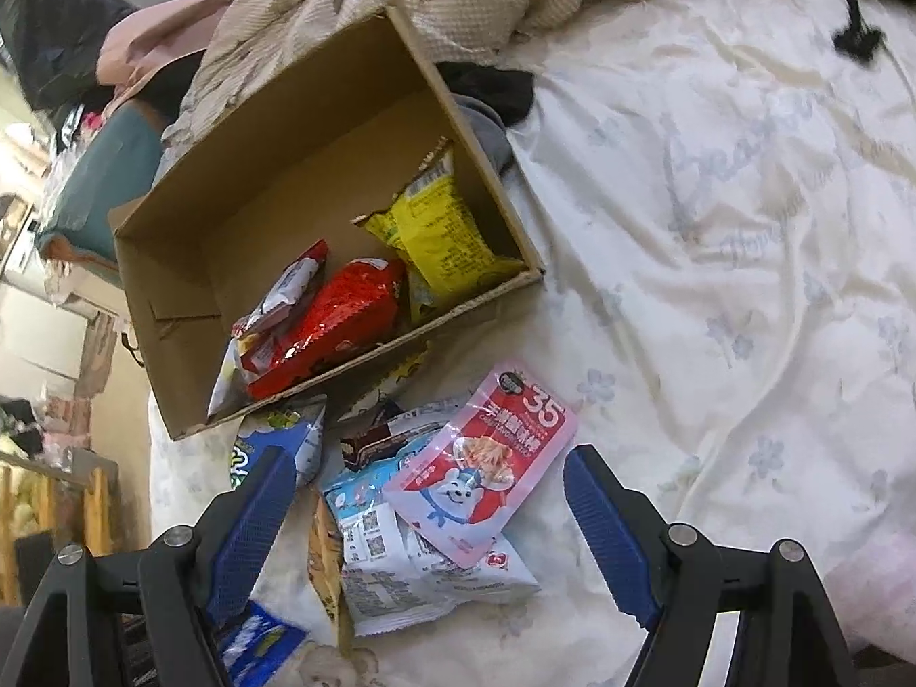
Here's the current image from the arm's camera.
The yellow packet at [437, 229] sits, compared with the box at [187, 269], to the right in the photo.
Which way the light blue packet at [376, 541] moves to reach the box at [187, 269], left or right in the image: left.
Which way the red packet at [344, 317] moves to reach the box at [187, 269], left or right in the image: left.
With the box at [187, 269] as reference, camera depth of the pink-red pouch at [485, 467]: closer.
